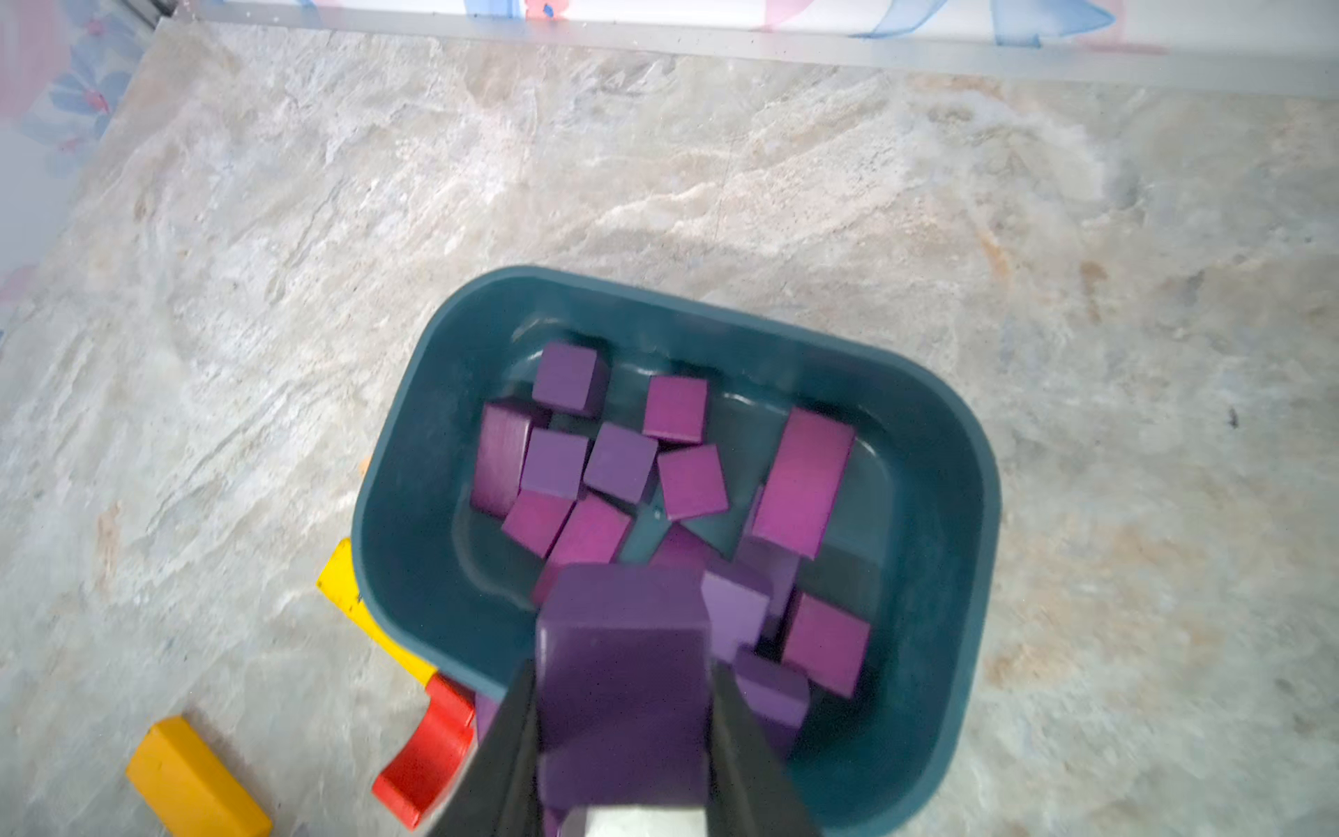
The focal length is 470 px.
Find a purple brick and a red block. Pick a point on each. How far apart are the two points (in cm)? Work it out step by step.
Purple brick: at (625, 626), depth ≈ 7.9 cm
Red block: at (411, 786), depth ≈ 21.8 cm
Offset across the image ≈ 16.3 cm
Depth offset = 21.8 - 7.9 = 13.9 cm
Total distance = √(offset across the image² + depth offset²) = √(16.3² + 13.9²) = 21.4 cm
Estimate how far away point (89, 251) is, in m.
0.36
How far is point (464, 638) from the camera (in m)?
0.20
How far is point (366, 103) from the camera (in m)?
0.34
